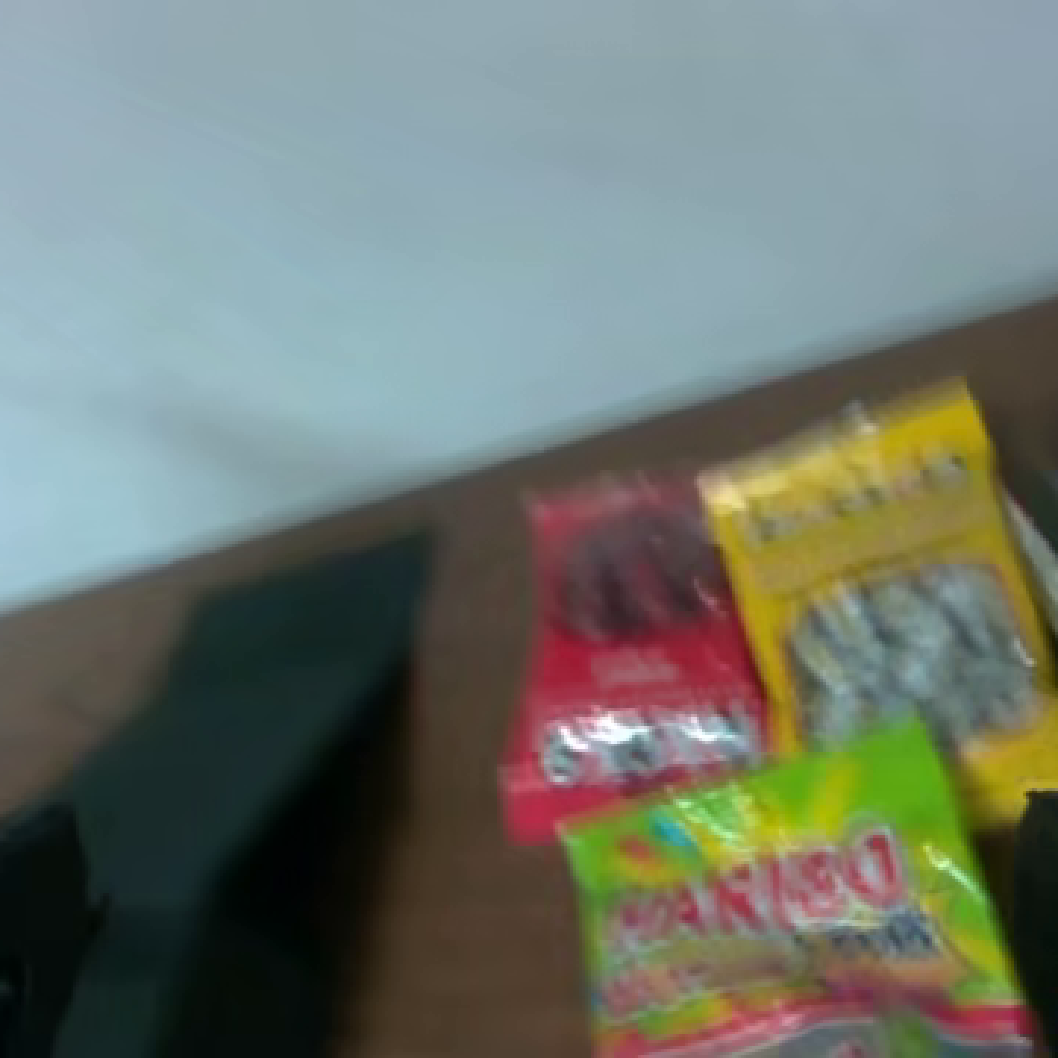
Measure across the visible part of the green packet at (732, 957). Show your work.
Physical size ~ 12.9 cm
Opposite edges: (593, 1001), (980, 881)
Size in pixels = sqrt((980 - 593)**2 + (1001 - 881)**2) = 405 px
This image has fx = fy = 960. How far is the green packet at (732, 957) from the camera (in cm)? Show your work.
Distance from the camera = focal length * physical size / size in pixels = 960 * 12.9 / 405 = 30.6 cm
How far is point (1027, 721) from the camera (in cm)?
30.1
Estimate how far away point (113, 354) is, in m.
0.571
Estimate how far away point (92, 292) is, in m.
0.539
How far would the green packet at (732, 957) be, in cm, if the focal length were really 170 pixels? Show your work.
Distance from the camera = focal length * physical size / size in pixels = 170 * 12.9 / 405 = 5.4 cm
